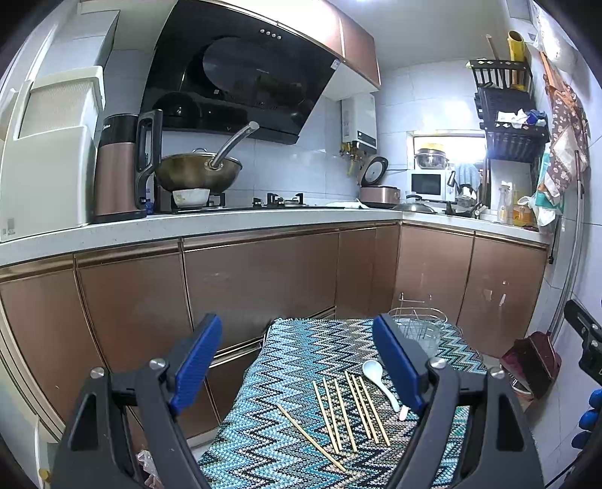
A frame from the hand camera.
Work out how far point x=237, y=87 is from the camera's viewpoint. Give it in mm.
Approximately 759mm.
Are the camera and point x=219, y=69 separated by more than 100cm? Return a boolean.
False
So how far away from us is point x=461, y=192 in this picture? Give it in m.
Approximately 1.225m.
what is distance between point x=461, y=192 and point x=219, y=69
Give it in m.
Approximately 1.537m.
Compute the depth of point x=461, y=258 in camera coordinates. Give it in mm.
Approximately 1005mm.
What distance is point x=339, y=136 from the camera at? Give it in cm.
Approximately 160.1cm.
